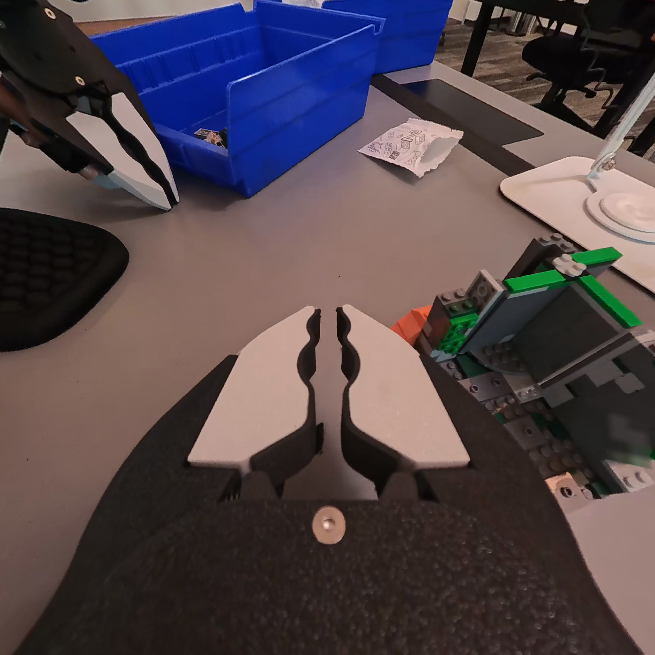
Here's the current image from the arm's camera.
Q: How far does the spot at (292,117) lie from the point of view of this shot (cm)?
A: The depth is 30 cm.
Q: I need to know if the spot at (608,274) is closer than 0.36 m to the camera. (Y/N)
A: Y
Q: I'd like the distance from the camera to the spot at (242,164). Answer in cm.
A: About 28 cm from the camera.
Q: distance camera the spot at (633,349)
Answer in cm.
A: Depth: 13 cm.
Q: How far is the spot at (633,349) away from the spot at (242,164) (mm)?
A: Straight line: 320 mm.
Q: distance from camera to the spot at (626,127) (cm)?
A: 29 cm from the camera.
